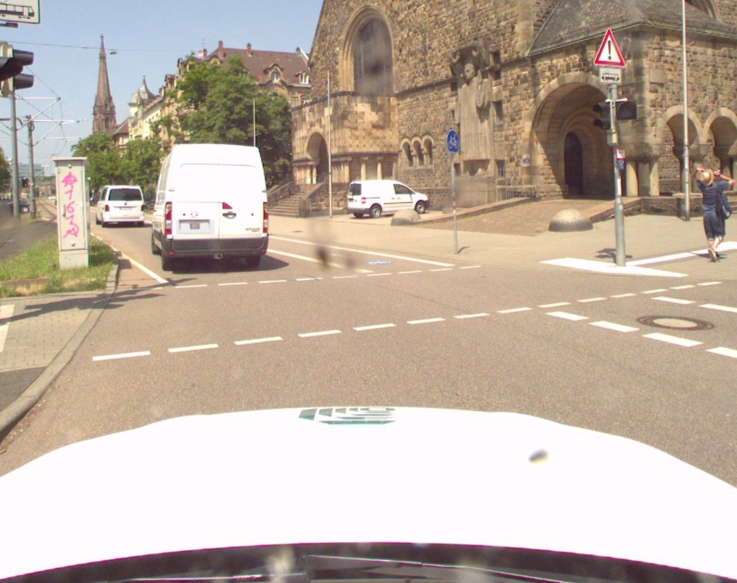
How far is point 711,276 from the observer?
418 inches

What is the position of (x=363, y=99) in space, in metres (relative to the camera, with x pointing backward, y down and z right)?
(-32.40, -10.74, -0.31)

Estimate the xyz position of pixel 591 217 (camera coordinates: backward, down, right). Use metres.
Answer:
(-19.11, -2.37, 7.08)

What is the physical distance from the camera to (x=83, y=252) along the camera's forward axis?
35.8ft

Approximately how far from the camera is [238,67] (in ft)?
146

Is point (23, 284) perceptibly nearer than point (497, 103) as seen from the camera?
Yes

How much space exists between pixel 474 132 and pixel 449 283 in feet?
63.7

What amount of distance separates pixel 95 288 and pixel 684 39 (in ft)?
72.5

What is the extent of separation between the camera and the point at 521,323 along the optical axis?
7130 mm

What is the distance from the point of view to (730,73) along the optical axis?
22.9m

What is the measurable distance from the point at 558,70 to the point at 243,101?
2774 cm

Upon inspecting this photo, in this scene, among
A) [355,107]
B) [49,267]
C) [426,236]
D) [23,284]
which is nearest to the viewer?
[23,284]

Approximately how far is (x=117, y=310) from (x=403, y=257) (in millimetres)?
7964

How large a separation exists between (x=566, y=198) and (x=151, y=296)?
71.9 feet

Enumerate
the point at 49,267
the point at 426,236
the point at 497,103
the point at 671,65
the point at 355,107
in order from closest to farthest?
1. the point at 49,267
2. the point at 426,236
3. the point at 671,65
4. the point at 497,103
5. the point at 355,107

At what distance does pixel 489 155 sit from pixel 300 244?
42.6ft

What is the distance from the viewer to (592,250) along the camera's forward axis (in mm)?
14132

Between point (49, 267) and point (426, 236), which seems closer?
point (49, 267)

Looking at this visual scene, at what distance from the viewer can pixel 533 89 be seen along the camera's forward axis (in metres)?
24.6

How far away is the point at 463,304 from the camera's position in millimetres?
8210

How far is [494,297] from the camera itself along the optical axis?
8.87 meters

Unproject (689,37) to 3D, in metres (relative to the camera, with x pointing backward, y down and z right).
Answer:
(-21.31, -9.31, 11.98)
